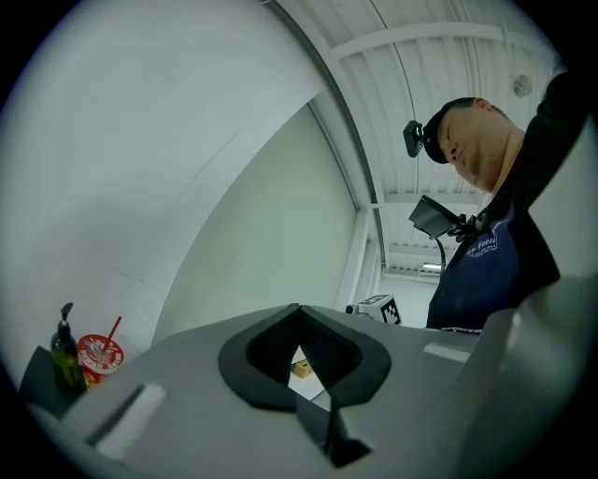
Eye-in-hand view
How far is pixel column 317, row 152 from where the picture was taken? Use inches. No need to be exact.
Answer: 41in.
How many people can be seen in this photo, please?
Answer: One
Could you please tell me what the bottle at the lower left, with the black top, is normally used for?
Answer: Dispensing liquid
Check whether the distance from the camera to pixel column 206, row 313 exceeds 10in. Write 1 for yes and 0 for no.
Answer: 1
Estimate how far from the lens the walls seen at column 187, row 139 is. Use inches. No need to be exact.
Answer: 11in.
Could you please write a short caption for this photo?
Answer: Fisheye view from a gripper indoors
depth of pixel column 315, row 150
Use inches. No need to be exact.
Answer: 40in.
